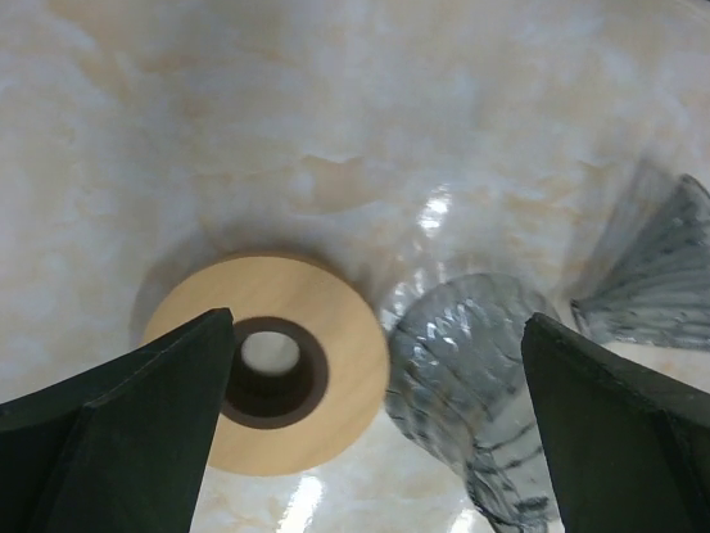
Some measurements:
closest to cam between the point at (641, 415) and the point at (580, 16)? Format: JSON
Answer: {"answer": "point at (641, 415)"}
Measure the straight-line distance from the point at (708, 495) to the point at (641, 415). Use millimetres. No need to be exact. Format: JSON
Answer: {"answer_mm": 17}
From the camera, how far is the point at (234, 263) in millimetres? No need to be exact. Format: JSON
Answer: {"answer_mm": 229}
Where along the depth axis is the point at (708, 495), counting from the camera in millimetres? No need to be exact. Format: JSON
Answer: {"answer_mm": 63}
Which has the larger distance to the camera, the point at (12, 59) or the point at (84, 365)? Format: JSON
Answer: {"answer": "point at (84, 365)"}
What's the z-distance of the point at (503, 447) from the camera in millimetres? No need to be exact. Format: JSON
Answer: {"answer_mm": 244}
